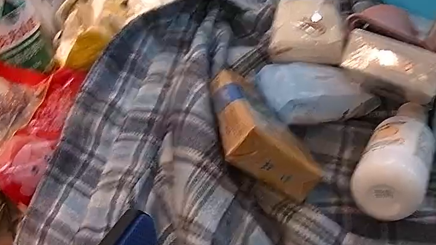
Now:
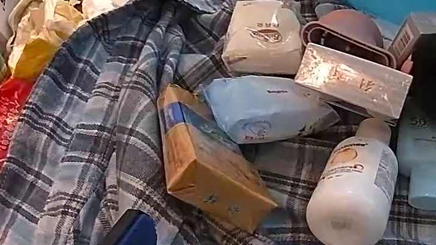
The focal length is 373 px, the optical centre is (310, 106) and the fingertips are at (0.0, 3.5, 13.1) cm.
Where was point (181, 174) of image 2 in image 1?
[241, 142]
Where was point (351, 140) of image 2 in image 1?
[392, 119]
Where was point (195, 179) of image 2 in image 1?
[253, 147]
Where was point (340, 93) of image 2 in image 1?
[383, 73]
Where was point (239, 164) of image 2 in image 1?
[290, 139]
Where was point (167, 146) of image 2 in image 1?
[224, 121]
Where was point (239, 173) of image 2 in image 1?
[292, 146]
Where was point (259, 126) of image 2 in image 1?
[307, 107]
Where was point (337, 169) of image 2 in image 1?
[380, 143]
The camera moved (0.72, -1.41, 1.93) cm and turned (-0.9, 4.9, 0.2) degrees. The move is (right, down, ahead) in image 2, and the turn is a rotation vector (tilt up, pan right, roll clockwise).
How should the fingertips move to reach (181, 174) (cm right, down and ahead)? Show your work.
Match in image 1: (241, 142)
Lens distortion: too large to triangulate
Depth ≈ 14.4 cm
Right of the camera ≈ -5.2 cm
Down from the camera ≈ 2.8 cm
From the fingertips = (right, down, depth) − fingertips = (-5.2, 2.8, 14.4) − (0.0, 3.5, 13.1) = (-5.2, -0.7, 1.3) cm
If I closed now, would that point be between the fingertips? no
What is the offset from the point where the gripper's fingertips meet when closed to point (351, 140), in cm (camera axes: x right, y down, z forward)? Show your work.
Match in image 1: (392, 119)
Lens distortion: small
Corrected for the turn = (392, 119) rotated by (0.9, -4.9, -0.2) degrees = (359, 113)
Parallax in y = 113 − 140 = -27 px
Pixels from centre = 113 − 106 = 7 px
Depth = (focal length × move down − pixels from centre × move ahead) ÷ parallax = (373 × (-1.41) − 7 × 1.93) ÷ (-27) = (-525.93 − 13.51) ÷ (-27) = -539.44 ÷ (-27) = 20.0 cm
Right of the camera = (x − centre x) × depth ÷ focal length = (351 − 310) × 20.0 ÷ 373 = 2.2 cm
Down from the camera = (y − centre y) × depth ÷ focal length = (140 − 106) × 20.0 ÷ 373 = 1.8 cm
From the fingertips = (right, down, depth) − fingertips = (2.2, 1.8, 20.0) − (0.0, 3.5, 13.1) = (2.2, -1.7, 6.9) cm
If I closed now, would that point be between the fingertips? no
